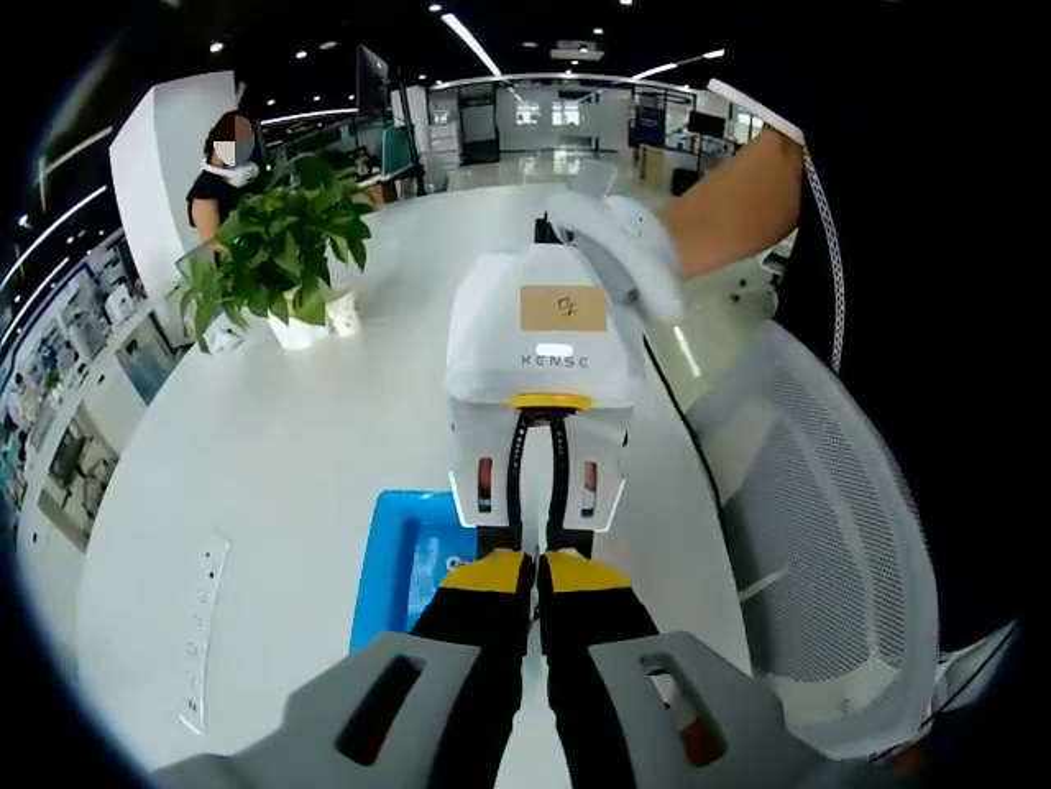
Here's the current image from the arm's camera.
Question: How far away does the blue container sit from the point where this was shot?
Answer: Roughly 30.6 centimeters.

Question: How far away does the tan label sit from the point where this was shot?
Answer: Roughly 10.1 centimeters.

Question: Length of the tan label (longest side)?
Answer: It's about 2.6 centimeters long.

